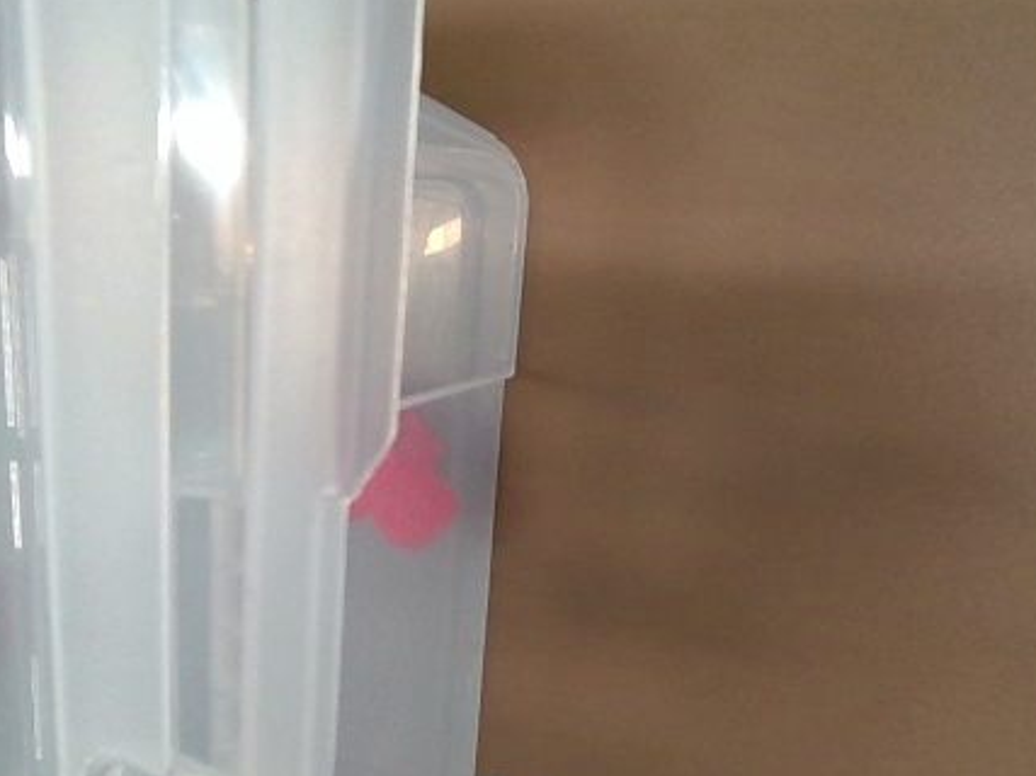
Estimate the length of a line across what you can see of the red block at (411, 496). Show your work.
Physical span ≈ 3.5 cm
Opposite edges: (386, 542), (442, 443)
Span in the image = sqrt((442 - 386)^2 + (542 - 443)^2) = 114 px
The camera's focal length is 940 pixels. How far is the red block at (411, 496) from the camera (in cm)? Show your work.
Distance from the camera = focal length * physical span / span in the image = 940 * 3.5 / 114 = 28.9 cm
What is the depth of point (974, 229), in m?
0.244
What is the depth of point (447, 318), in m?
0.283
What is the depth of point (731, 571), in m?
0.287
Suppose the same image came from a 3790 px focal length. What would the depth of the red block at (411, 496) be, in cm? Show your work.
Distance from the camera = focal length * physical span / span in the image = 3790 * 3.5 / 114 = 116.4 cm
